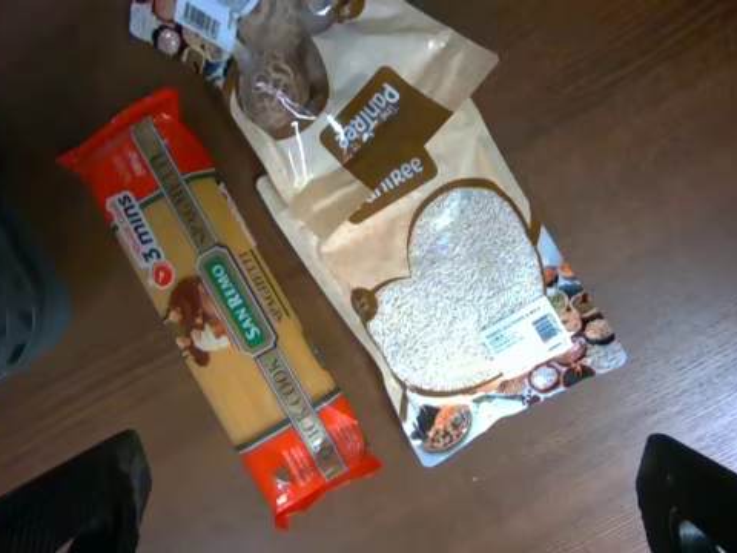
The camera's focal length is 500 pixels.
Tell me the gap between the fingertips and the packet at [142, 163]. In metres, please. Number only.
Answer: 0.323
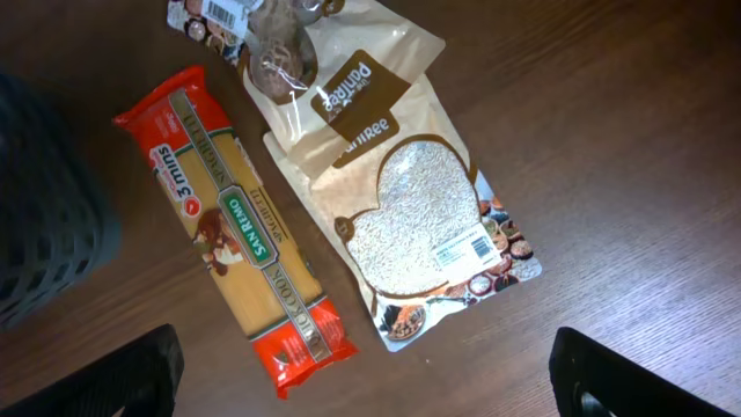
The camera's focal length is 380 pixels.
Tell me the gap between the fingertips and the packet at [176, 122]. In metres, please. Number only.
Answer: 0.323
